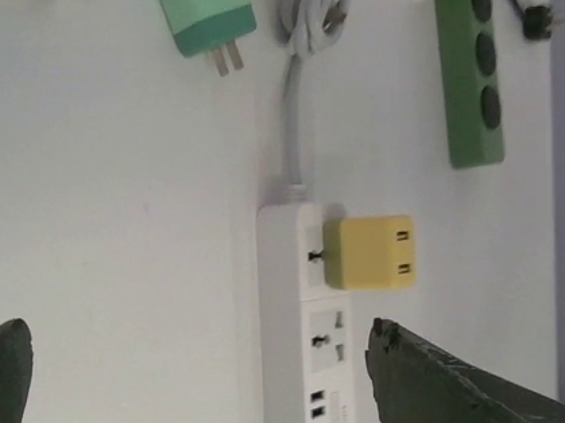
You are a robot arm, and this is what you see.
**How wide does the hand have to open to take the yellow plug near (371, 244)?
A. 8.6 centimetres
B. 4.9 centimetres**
B

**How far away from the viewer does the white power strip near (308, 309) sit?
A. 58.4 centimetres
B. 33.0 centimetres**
B

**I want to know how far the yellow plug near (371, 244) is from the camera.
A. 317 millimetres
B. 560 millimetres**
A

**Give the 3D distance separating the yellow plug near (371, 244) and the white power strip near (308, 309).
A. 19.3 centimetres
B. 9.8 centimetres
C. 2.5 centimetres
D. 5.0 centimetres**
D

